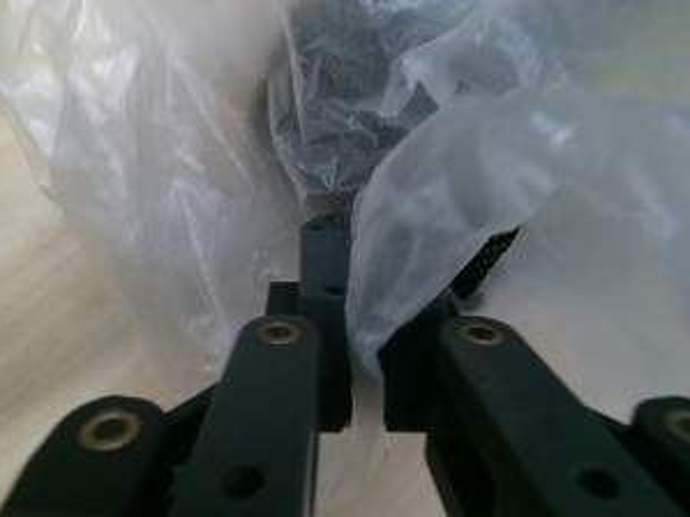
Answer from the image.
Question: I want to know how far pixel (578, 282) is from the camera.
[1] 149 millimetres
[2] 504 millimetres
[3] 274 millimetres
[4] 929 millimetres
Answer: 1

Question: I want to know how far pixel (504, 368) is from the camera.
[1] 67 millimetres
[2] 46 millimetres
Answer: 1

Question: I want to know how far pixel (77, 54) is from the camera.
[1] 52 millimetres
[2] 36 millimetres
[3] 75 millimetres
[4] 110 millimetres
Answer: 4

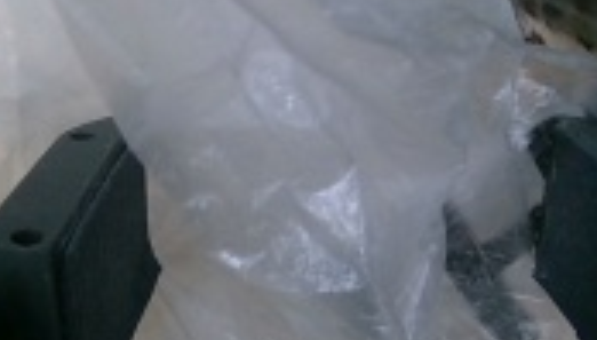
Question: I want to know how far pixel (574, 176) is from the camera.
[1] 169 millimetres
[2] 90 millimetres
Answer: 2

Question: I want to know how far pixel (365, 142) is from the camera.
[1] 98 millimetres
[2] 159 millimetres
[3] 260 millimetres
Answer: 1

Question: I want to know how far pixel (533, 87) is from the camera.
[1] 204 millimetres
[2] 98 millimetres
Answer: 2

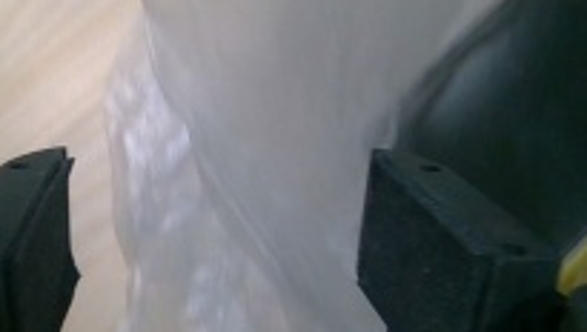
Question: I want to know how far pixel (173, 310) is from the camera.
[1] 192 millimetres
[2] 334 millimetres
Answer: 1

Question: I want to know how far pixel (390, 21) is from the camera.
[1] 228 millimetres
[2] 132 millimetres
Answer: 1

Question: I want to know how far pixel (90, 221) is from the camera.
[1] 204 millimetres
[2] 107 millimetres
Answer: 1

